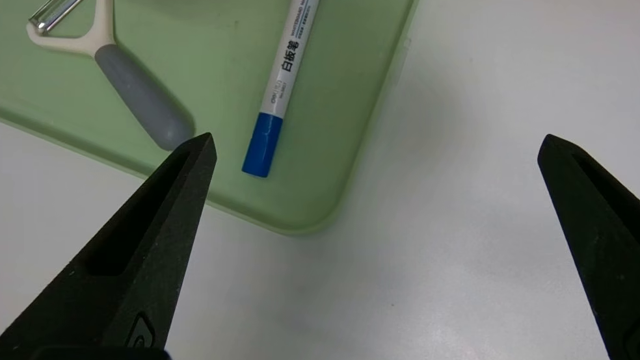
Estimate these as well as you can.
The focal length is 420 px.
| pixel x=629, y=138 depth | 23.6 cm. |
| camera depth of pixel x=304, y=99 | 26.8 cm. |
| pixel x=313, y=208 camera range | 26.5 cm. |
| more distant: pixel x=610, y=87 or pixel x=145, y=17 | Pixel x=145, y=17. |
